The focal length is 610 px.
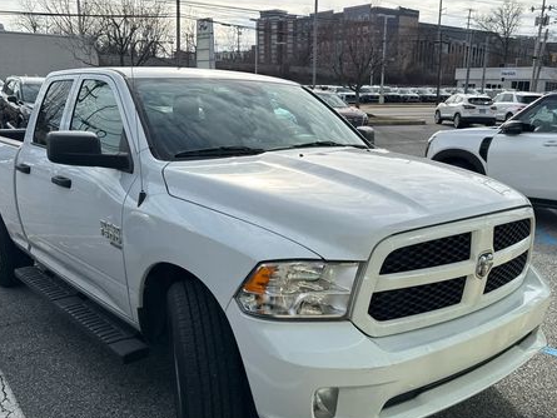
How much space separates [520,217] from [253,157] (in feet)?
4.69

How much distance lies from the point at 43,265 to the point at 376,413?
3.06 m

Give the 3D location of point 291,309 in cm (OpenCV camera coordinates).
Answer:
(5, 39, 235)

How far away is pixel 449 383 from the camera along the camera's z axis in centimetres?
260

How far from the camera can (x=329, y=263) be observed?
7.69 feet

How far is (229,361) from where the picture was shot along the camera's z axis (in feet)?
8.53

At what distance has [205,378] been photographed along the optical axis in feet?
8.49

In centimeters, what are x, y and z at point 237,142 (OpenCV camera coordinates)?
(-23, -38, 354)

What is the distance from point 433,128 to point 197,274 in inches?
1077

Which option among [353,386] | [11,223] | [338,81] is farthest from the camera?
[338,81]

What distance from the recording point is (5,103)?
1670 cm

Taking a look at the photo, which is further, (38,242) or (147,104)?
(38,242)

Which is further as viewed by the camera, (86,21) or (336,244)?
(86,21)

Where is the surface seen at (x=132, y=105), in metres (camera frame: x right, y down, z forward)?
(-0.82, -0.58, 3.52)

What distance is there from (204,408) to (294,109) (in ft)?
7.13

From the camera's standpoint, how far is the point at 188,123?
3.53m

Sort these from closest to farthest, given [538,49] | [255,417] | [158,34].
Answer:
[255,417] → [158,34] → [538,49]

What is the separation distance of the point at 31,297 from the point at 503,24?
262 feet

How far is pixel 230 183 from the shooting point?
111 inches

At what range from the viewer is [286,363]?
227 cm

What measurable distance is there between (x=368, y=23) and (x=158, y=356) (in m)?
67.5

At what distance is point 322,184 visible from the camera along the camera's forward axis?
2823 millimetres

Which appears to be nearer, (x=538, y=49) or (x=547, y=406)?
(x=547, y=406)
